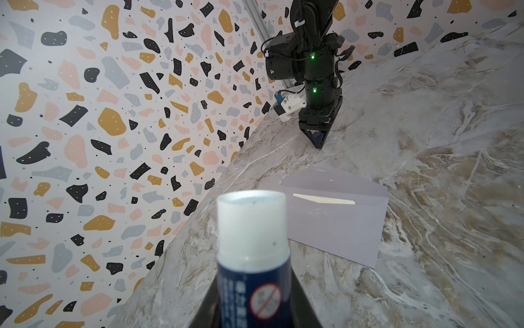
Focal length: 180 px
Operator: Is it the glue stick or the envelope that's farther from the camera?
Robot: It's the envelope.
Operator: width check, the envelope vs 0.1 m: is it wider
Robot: yes
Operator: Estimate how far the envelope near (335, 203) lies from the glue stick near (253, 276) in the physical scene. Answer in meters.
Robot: It comes to 0.325 m.
